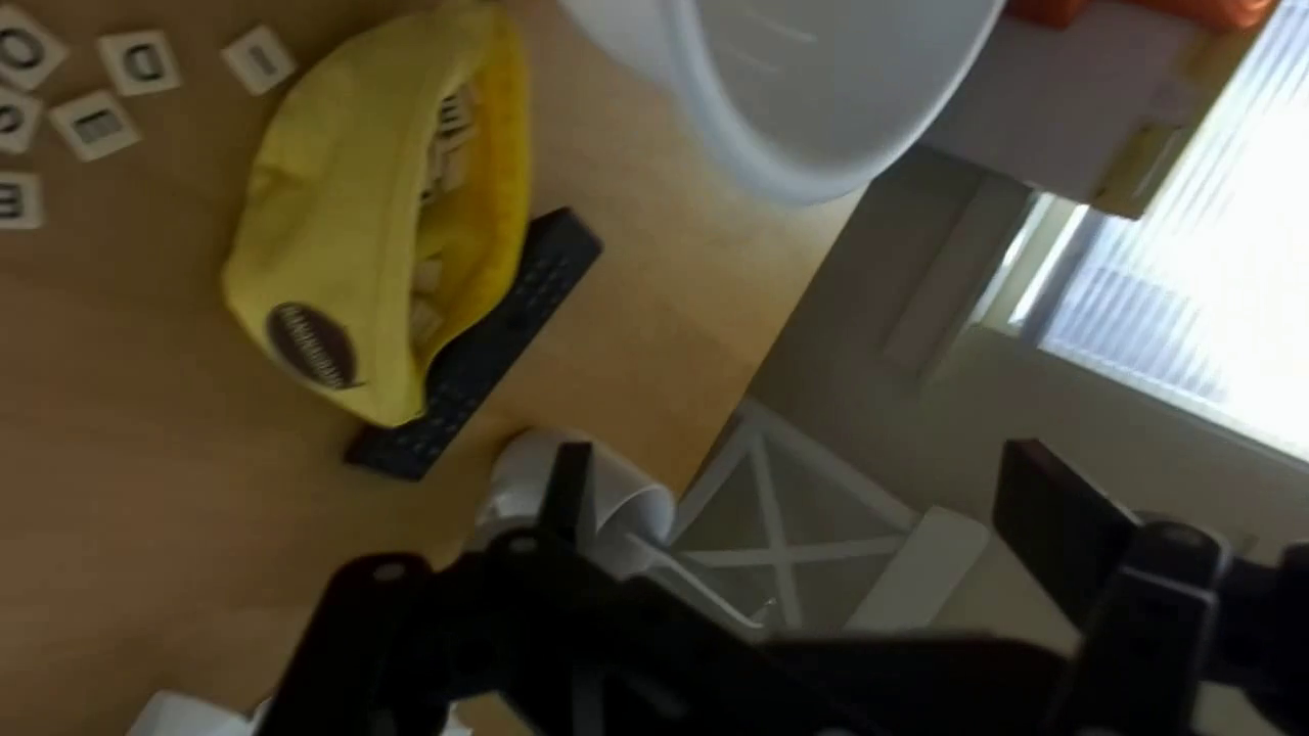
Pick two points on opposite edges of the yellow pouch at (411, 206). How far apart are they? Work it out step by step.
Real span: about 11.6 cm
Edges: (260, 144), (520, 251)
Span in the image = sqrt((520 - 260)^2 + (251 - 144)^2) = 281 px
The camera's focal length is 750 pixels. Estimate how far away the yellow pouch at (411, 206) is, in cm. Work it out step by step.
Depth = focal length * real span / span in the image = 750 * 11.6 / 281 = 31.0 cm
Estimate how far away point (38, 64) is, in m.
0.231
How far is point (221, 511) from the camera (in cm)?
35.0
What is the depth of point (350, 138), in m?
0.289
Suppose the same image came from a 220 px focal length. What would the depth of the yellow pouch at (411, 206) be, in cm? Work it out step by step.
Depth = focal length * real span / span in the image = 220 * 11.6 / 281 = 9.1 cm
